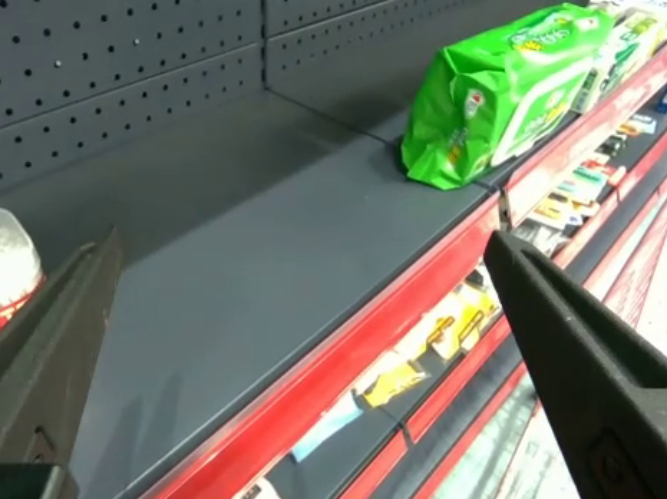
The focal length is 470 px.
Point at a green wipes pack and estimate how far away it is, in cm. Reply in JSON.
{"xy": [502, 93], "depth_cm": 33.3}
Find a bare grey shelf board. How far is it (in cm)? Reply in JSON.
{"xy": [243, 215], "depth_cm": 38.7}
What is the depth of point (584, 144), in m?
0.497
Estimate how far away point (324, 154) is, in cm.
45.2
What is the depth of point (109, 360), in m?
0.288
